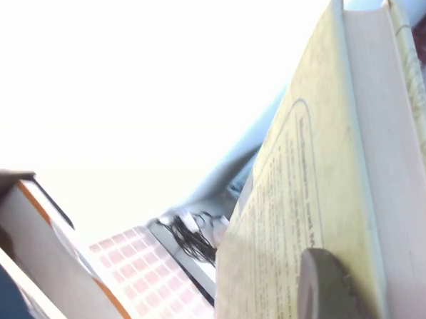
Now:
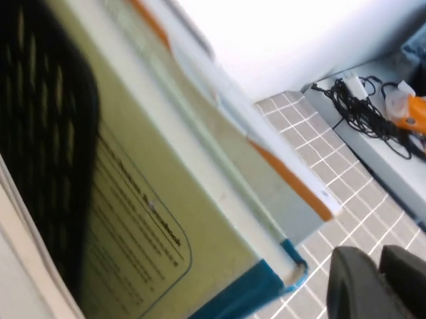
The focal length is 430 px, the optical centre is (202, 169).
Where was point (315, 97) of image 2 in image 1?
[158, 230]
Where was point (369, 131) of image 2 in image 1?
[201, 257]
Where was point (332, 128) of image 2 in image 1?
[172, 255]
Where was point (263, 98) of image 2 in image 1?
[114, 232]
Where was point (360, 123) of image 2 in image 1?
[193, 251]
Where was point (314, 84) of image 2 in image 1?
[157, 220]
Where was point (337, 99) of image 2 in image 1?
[175, 231]
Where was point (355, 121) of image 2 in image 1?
[189, 249]
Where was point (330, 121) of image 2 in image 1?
[169, 250]
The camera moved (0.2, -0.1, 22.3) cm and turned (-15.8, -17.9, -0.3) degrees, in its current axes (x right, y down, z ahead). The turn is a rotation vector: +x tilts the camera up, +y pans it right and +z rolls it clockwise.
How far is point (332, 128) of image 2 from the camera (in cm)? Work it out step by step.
In image 1: (172, 255)
Lens distortion: small
Corrected for the turn = (172, 255) rotated by (15.8, 17.9, 0.3) degrees = (309, 135)
Shift in x = 309 - 332 = -23 px
Pixels from centre = 309 - 202 = 107 px
Depth = (focal length · move right - pixels from centre · move ahead) / shift = (430 · 0.2 - 107 · 22.3) / (-23) = (86 - 2386.1) / (-23) = -2300.1 / (-23) = 100.0 cm
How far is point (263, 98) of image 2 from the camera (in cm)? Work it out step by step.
In image 1: (114, 232)
Lens distortion: small
Corrected for the turn = (114, 232) rotated by (15.8, 17.9, 0.3) degrees = (251, 112)
Shift in y = 112 - 98 = 14 px
Pixels from centre = 112 - 169 = -57 px
Depth = (focal length · move down - pixels from centre · move ahead) / shift = (430 · (-0.1) - (-57) · 22.3) / 14 = (-43 - (-1271.1)) / 14 = 1228.1 / 14 = 87.7 cm
